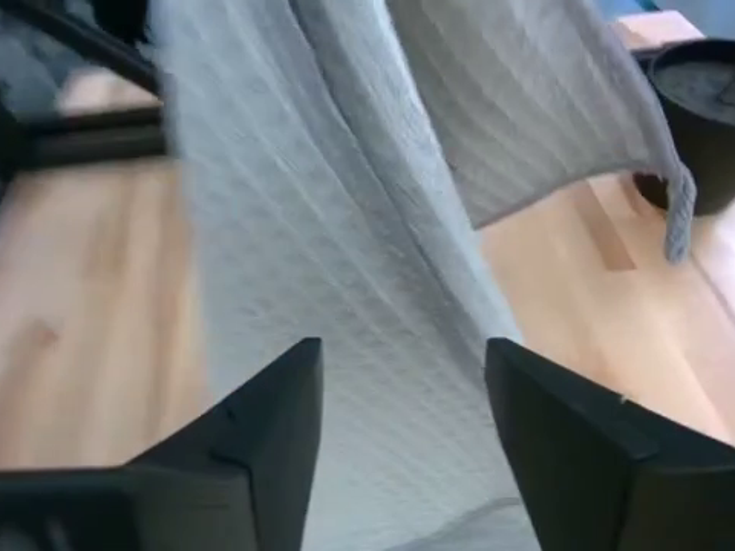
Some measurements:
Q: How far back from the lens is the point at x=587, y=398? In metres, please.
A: 0.077 m
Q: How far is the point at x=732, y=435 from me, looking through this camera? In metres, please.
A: 0.296 m
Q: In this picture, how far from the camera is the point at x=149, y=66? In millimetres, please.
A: 436 mm
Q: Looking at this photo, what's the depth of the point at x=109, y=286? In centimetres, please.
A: 40.1 cm
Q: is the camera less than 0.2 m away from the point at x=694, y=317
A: No
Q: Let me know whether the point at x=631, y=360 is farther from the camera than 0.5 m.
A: No
